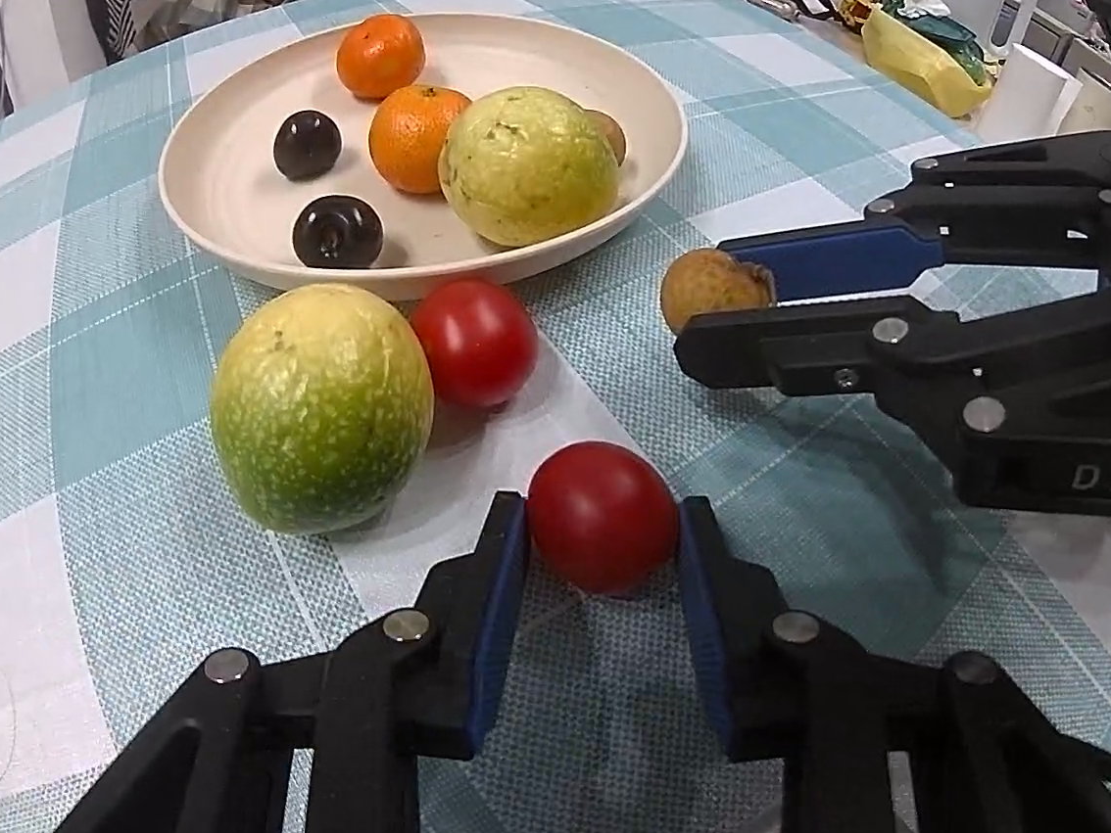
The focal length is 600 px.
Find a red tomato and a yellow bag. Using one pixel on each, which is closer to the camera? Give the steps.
Red tomato: at (603, 530), depth ≈ 10.7 cm
Yellow bag: at (922, 55), depth ≈ 52.6 cm
Depths: 10.7 < 52.6
Closer: red tomato
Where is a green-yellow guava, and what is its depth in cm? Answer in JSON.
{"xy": [319, 407], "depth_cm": 9.7}
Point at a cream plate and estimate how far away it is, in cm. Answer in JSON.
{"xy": [226, 202], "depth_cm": 18.2}
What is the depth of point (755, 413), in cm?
16.1
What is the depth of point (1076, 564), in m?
0.137
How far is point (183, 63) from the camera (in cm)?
27.4
